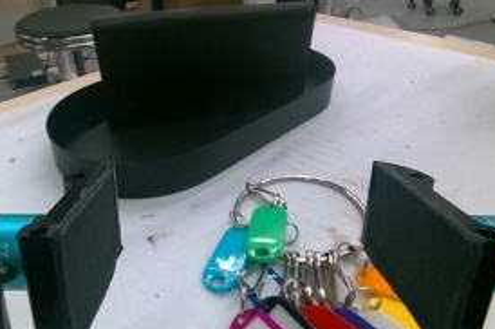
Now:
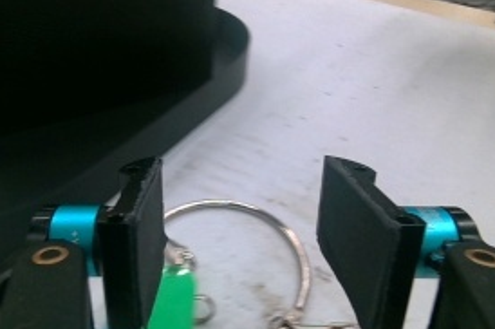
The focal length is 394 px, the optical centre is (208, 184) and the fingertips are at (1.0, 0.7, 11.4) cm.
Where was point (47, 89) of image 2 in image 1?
[183, 95]
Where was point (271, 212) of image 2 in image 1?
[344, 187]
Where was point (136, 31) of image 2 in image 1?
[251, 60]
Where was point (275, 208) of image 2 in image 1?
[347, 185]
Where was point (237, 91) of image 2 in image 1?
[323, 109]
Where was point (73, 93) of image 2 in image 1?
[199, 100]
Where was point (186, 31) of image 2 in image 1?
[287, 62]
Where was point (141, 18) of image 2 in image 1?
[256, 51]
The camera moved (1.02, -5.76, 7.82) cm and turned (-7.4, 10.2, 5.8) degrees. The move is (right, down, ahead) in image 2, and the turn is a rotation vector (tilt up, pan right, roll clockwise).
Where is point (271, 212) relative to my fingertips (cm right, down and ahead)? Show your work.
In image 1: (344, 187)
Lens distortion: small
With the camera's turn undone = (344, 187) rotated by (7.4, -10.2, -5.8) degrees = (267, 127)
Disparity in y = 127 − 212 = -85 px
Pixels from centre = 127 − 184 = -57 px
Depth = (focal length × move down − pixels from centre × move ahead) / disparity = (394 × (-5.76) − (-57) × 7.82) / (-85) = (-2269.44 − (-445.74)) / (-85) = -1823.7 / (-85) = 21.5 cm
Right of the camera = (x − centre x) × depth / focal length = (271 − 208) × 21.5 / 394 = 3.4 cm
Down from the camera = (y − centre y) × depth / focal length = (212 − 184) × 21.5 / 394 = 1.5 cm
From the fingertips = (right, down, depth) − fingertips = (3.4, 1.5, 21.5) − (1.0, 0.7, 11.4) = (2.4, 0.8, 10.1) cm
Would closing now pinch that exact spot? no
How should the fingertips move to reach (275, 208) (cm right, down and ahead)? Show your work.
In image 1: (347, 185)
Lens distortion: small
With the camera's turn undone = (347, 185) rotated by (7.4, -10.2, -5.8) degrees = (270, 125)
Disparity in y = 125 − 208 = -83 px
Pixels from centre = 125 − 184 = -59 px
Depth = (focal length × move down − pixels from centre × move ahead) / disparity = (394 × (-5.76) − (-59) × 7.82) / (-83) = (-2269.44 − (-461.38)) / (-83) = -1808.06 / (-83) = 21.8 cm
Right of the camera = (x − centre x) × depth / focal length = (275 − 208) × 21.8 / 394 = 3.7 cm
Down from the camera = (y − centre y) × depth / focal length = (208 − 184) × 21.8 / 394 = 1.3 cm
From the fingertips = (right, down, depth) − fingertips = (3.7, 1.3, 21.8) − (1.0, 0.7, 11.4) = (2.7, 0.6, 10.4) cm
Would closing now pinch that exact spot? no
